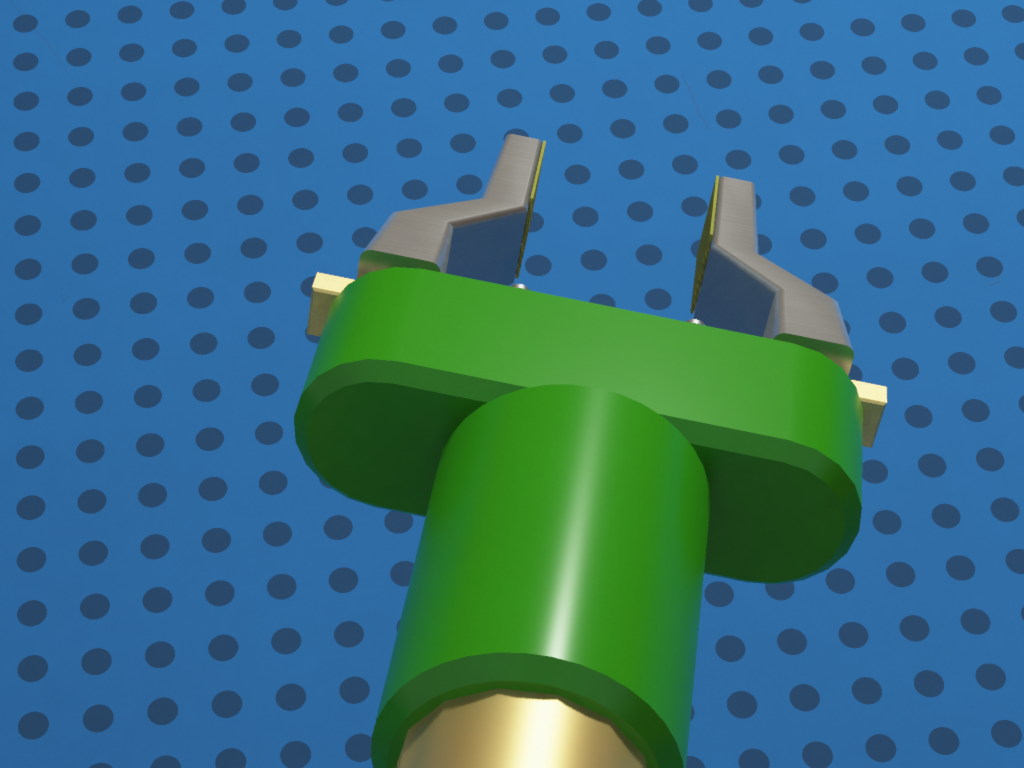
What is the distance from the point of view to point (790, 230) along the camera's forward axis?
2.812 ft

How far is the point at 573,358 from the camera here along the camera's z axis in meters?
0.416

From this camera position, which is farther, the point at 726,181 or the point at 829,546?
the point at 726,181

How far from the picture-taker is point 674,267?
33.33 inches

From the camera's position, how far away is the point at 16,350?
0.822 m

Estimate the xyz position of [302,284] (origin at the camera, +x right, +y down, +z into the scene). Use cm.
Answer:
(-7.7, -3.6, 84.0)

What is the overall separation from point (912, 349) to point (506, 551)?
0.486 metres

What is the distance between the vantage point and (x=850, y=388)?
1.415 feet

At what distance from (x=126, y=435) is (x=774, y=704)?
243 millimetres

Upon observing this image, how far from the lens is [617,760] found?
34.3 centimetres

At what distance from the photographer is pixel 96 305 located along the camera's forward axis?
0.834 m

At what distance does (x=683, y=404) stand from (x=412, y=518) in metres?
0.381

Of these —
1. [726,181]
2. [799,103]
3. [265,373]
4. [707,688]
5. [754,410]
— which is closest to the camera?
[754,410]

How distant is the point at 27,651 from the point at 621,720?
1.458 feet

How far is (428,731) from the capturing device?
13.64 inches

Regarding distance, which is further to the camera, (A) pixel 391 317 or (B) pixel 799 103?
(B) pixel 799 103

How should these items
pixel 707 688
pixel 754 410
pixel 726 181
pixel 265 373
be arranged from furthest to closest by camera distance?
pixel 265 373 → pixel 707 688 → pixel 726 181 → pixel 754 410

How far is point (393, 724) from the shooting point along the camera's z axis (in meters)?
0.354

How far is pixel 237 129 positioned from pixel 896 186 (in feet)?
0.830

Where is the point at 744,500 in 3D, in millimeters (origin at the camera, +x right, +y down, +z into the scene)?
(42, 21, 413)

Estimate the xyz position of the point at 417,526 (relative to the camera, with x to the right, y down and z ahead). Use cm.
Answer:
(-3.2, 4.9, 78.2)

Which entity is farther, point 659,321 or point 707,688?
point 707,688

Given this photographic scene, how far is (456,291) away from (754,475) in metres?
0.066
